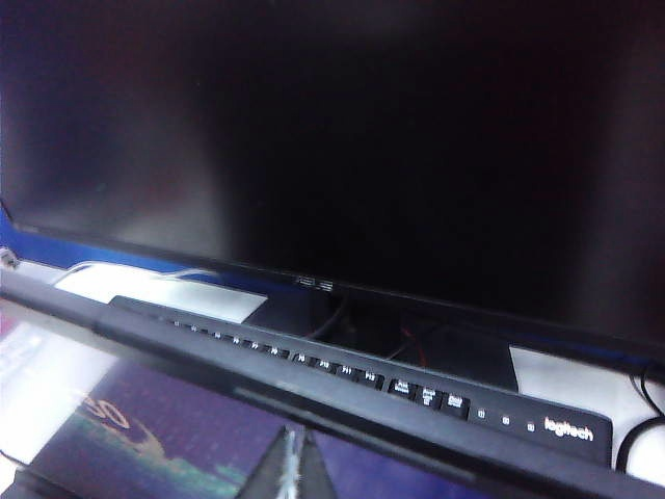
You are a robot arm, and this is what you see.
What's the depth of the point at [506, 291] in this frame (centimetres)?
25.5 centimetres or so.

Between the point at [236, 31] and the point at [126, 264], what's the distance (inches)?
About 18.2 inches.

